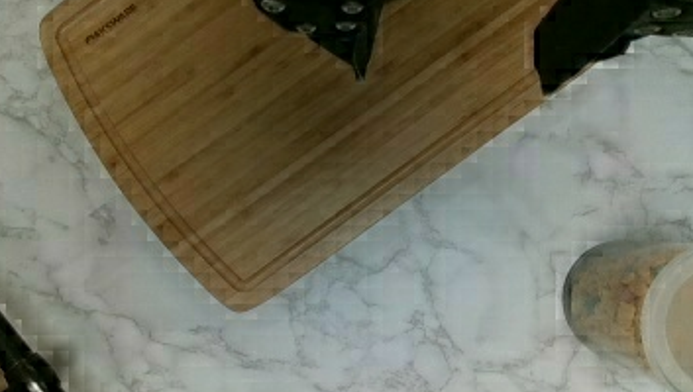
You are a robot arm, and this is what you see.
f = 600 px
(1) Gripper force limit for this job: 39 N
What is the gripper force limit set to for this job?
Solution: The gripper force limit is 39 N.
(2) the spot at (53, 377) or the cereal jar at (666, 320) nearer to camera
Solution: It's the cereal jar at (666, 320).
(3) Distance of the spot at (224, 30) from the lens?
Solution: 48.9 cm or so.
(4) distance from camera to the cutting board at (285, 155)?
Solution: Estimated at 48.5 cm.
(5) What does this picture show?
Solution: A wooden cutting board lies on a white marble-patterned surface, with black gripper parts at the top and a clear container of tan contents at the lower right.
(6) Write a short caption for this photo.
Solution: A wooden board and a clear container on a marble-look surface.
